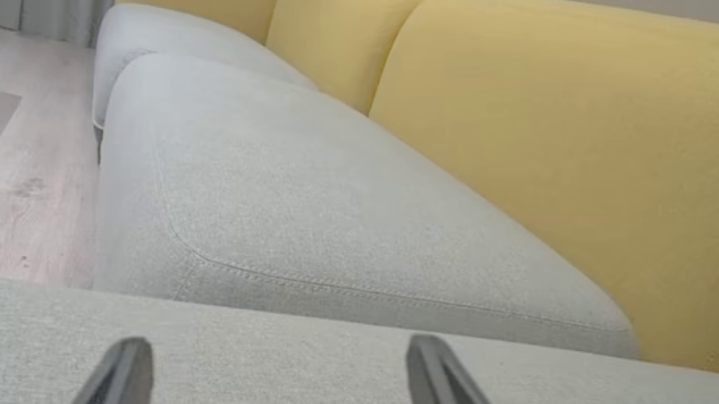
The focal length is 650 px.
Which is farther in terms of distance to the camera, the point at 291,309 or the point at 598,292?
the point at 598,292

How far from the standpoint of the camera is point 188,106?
949 mm

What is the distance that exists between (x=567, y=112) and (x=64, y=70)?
2217mm

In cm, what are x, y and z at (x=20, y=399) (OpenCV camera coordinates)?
(-12.8, 7.4, 22.4)

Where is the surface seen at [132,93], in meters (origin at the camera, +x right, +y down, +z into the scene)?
(-0.399, -0.192, 1.138)

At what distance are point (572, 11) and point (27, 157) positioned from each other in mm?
1241

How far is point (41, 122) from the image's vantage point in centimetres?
185.8

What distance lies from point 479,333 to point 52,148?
1434 millimetres

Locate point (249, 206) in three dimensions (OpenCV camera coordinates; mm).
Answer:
(-105, 5, 617)

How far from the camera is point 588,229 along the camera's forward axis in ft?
3.007

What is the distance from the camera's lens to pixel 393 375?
13.51 inches

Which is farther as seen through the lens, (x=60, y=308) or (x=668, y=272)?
(x=668, y=272)

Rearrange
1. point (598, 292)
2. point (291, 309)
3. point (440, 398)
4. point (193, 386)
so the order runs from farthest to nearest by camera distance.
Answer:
point (598, 292)
point (291, 309)
point (193, 386)
point (440, 398)

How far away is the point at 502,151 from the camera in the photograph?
114.6 centimetres

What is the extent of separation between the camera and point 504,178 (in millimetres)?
1115

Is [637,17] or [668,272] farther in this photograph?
[637,17]

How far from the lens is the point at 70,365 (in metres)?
0.256

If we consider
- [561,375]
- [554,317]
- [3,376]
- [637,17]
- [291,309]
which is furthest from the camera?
[637,17]

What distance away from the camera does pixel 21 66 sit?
8.060 feet

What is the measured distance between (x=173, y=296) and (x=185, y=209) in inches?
4.28

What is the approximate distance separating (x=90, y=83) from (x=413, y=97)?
158.5cm

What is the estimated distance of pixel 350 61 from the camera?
5.940 ft

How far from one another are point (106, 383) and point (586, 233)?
89.8 centimetres
